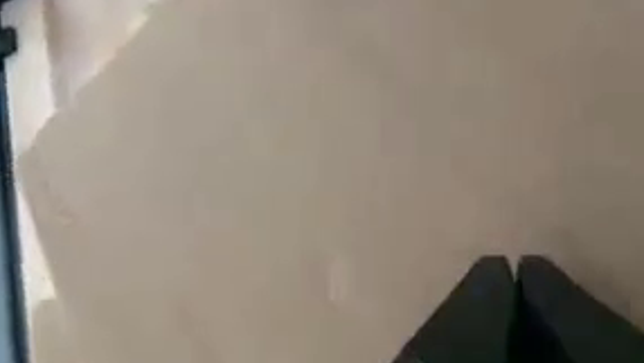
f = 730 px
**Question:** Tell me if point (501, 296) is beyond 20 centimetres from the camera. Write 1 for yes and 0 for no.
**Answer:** 0

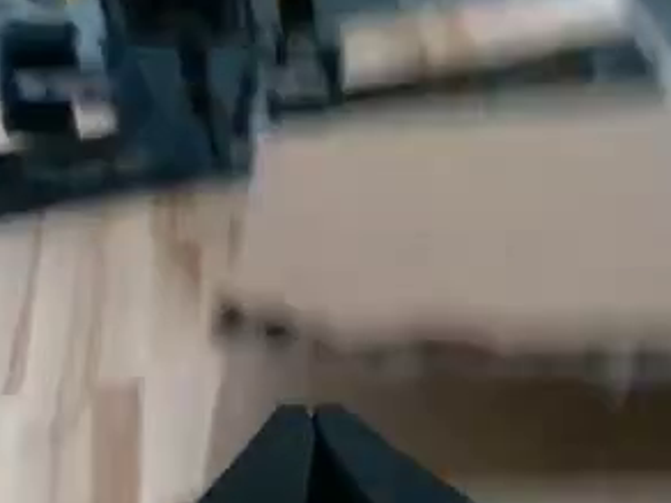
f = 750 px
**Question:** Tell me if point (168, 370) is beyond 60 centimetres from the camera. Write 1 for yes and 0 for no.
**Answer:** 0

